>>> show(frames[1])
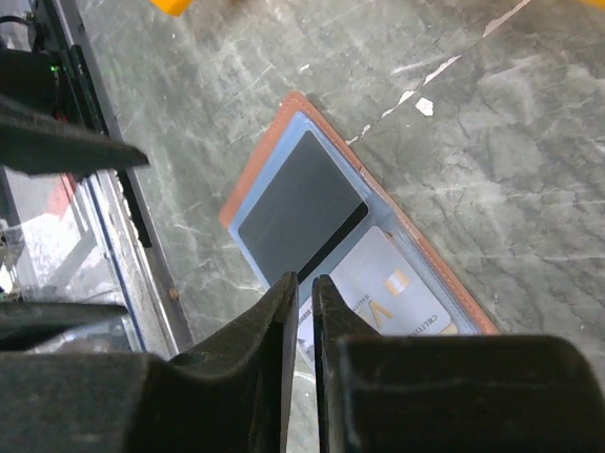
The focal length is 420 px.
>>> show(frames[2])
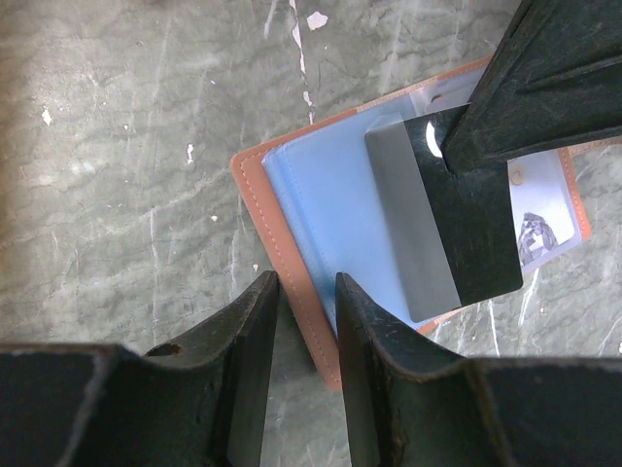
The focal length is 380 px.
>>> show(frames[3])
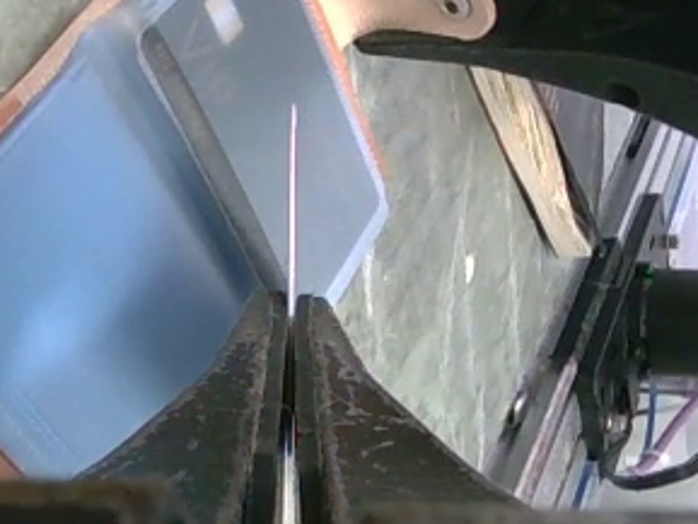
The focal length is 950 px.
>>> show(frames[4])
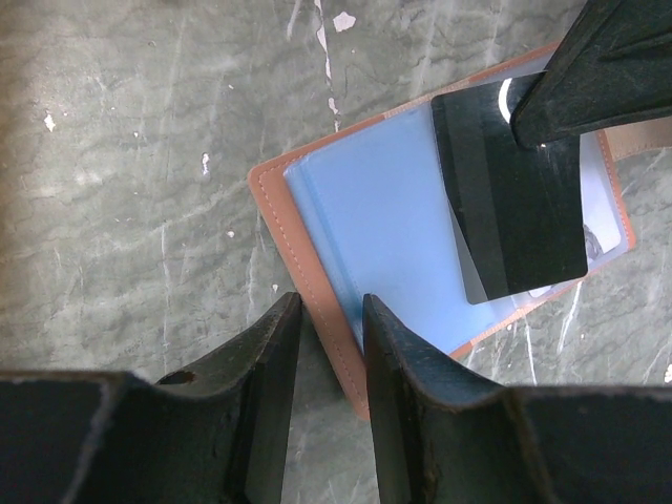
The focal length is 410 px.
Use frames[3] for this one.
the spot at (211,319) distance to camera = 20.9 cm.
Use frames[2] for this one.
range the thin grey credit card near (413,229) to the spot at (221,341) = 10.3 cm.
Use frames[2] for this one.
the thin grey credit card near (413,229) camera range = 15.8 cm.
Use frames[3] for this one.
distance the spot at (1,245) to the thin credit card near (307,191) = 9.3 cm.
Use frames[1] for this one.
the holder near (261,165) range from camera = 23.8 cm.
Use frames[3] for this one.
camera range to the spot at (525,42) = 25.2 cm.
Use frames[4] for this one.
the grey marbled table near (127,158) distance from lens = 13.3 cm.
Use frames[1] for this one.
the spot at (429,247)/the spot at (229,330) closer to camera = The spot at (229,330).
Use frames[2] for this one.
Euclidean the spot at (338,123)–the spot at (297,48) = 3.4 cm.
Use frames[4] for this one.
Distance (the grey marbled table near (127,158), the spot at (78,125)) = 1.7 cm.
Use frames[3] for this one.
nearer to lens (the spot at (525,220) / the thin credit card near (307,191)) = The thin credit card near (307,191).
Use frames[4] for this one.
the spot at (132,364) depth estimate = 13.8 cm.
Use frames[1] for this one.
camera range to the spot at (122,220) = 40.2 cm.
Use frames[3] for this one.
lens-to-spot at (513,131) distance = 38.0 cm.
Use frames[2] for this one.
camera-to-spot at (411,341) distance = 8.0 cm.
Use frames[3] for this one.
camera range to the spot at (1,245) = 15.9 cm.
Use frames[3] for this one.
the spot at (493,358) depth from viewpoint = 38.4 cm.
